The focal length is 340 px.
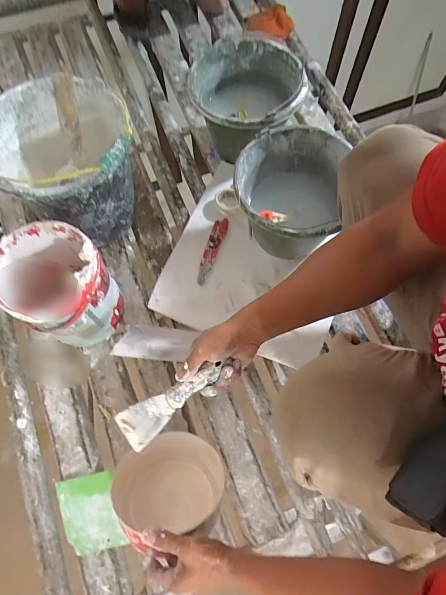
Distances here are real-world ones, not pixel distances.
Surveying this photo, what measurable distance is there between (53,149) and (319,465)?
80.0 cm

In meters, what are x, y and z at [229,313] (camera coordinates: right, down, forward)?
(0.014, 0.036, 0.716)

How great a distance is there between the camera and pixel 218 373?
0.495 meters

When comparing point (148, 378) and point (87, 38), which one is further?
point (87, 38)

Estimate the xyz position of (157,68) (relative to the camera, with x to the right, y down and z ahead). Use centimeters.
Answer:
(-17.8, -61.9, 100.9)

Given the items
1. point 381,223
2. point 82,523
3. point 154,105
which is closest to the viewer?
point 381,223

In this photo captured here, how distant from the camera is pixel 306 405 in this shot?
0.951 ft

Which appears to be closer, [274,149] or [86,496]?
[86,496]

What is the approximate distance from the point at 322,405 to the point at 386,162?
0.335 metres

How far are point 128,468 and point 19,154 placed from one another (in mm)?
642

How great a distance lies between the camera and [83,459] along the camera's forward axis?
2.043ft

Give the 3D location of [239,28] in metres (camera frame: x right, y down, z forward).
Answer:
(0.050, -0.771, 1.074)

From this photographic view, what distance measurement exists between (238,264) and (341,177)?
33.8 cm

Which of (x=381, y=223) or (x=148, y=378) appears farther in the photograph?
(x=148, y=378)

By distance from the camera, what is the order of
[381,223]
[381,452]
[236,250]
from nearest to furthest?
[381,452] → [381,223] → [236,250]

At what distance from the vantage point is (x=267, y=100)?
843 mm

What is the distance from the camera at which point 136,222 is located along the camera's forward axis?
83.4 centimetres

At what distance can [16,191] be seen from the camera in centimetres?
59.1

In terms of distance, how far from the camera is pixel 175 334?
2.293 feet

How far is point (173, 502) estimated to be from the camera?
575 millimetres

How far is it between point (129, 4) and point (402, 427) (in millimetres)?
1149

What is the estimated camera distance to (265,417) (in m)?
0.648

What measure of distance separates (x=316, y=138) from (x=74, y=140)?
47.6cm
